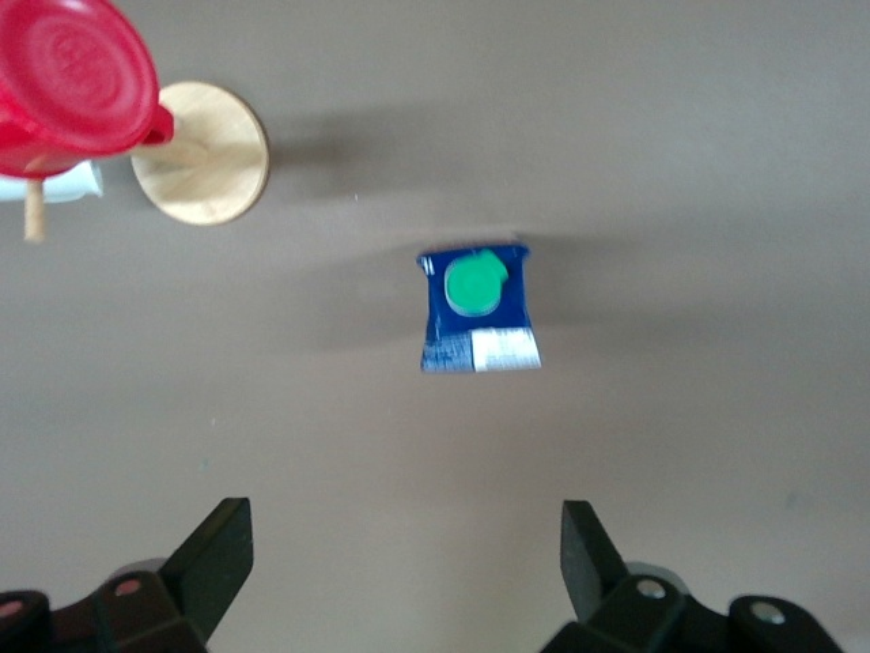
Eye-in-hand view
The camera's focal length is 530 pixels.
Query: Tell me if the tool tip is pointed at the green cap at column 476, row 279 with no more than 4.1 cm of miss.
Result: No
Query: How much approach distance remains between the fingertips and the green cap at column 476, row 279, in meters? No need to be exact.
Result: 0.15
